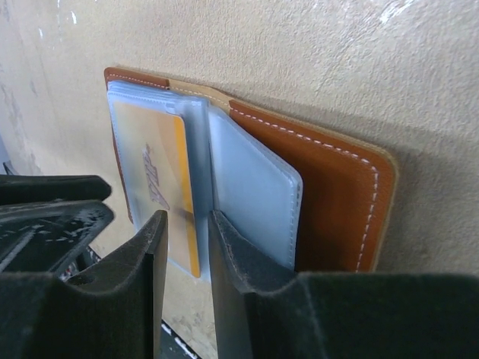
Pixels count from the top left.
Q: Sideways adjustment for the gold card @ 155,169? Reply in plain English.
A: Lining my fingers up with the gold card @ 155,169 takes a sideways move of 0.016 m left.
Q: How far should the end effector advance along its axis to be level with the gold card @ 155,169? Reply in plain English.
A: The along-axis distance from the fingertips to the gold card @ 155,169 works out to 0.023 m.
